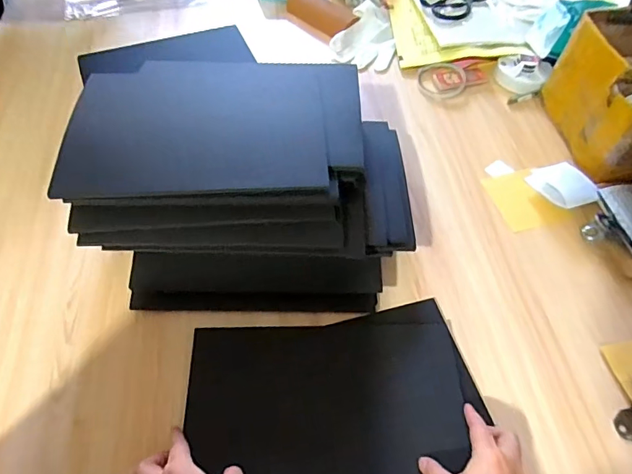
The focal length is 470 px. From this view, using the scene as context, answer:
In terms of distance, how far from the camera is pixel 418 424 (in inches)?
19.52

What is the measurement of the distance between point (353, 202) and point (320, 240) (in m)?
0.07

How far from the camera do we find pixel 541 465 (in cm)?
49.6

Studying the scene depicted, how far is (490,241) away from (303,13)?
602 mm

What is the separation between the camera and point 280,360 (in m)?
0.54

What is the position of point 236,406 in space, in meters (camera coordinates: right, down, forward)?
(-0.085, 0.182, 0.501)

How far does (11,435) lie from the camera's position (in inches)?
19.00

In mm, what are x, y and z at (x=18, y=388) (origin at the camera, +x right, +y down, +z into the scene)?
(-328, 167, 512)

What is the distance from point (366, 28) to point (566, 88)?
1.223ft

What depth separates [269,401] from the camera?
1.672 feet

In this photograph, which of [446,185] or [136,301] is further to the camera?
[446,185]

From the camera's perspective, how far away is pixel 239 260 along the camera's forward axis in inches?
22.15

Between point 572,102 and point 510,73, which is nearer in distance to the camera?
point 572,102

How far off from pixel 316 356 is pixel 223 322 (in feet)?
0.39

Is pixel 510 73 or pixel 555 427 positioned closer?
pixel 555 427

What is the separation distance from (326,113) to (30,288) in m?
0.43

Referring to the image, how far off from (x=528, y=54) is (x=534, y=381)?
0.61 metres

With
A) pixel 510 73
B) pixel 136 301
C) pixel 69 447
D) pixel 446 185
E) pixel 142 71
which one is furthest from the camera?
pixel 510 73

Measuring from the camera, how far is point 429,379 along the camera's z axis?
1.733 ft

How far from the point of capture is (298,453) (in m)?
0.48

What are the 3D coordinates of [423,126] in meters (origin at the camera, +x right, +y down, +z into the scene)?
(0.178, -0.184, 0.779)

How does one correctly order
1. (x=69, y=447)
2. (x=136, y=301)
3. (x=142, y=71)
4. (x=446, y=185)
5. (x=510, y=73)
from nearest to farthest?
(x=69, y=447) < (x=136, y=301) < (x=142, y=71) < (x=446, y=185) < (x=510, y=73)

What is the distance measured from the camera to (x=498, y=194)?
0.70 metres
